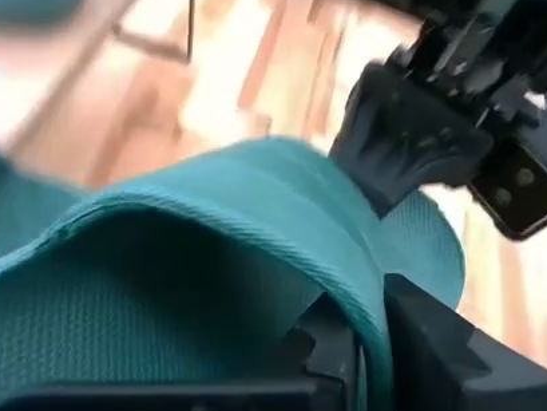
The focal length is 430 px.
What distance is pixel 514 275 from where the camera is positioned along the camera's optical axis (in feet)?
1.70

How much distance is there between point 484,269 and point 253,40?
16.80 inches

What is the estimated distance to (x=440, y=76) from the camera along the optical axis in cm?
16.1

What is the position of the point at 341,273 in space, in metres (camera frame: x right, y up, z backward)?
(0.013, -0.013, -0.079)

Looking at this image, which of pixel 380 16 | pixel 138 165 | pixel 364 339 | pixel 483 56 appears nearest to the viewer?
pixel 364 339

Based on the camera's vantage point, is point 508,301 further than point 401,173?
Yes

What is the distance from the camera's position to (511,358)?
59 mm

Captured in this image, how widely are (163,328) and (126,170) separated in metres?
0.34

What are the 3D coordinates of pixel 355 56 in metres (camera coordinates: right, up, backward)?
(0.123, 0.221, -0.639)

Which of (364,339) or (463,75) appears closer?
(364,339)

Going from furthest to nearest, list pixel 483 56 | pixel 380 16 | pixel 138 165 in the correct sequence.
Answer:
pixel 380 16, pixel 138 165, pixel 483 56

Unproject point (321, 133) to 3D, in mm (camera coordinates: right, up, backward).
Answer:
(62, 90, -541)

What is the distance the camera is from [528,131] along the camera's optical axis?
192 mm

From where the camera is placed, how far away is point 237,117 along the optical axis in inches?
20.41

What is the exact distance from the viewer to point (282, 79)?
0.58 metres

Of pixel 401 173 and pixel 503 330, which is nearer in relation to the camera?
pixel 401 173

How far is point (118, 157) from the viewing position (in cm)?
44.8

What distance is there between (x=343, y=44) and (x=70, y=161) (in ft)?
1.36

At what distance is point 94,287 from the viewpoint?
4.82 inches

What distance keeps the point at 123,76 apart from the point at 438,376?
0.51 meters

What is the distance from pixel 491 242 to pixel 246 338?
1.623 ft

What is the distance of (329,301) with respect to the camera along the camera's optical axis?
0.09m

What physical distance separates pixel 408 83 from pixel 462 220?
0.43 metres
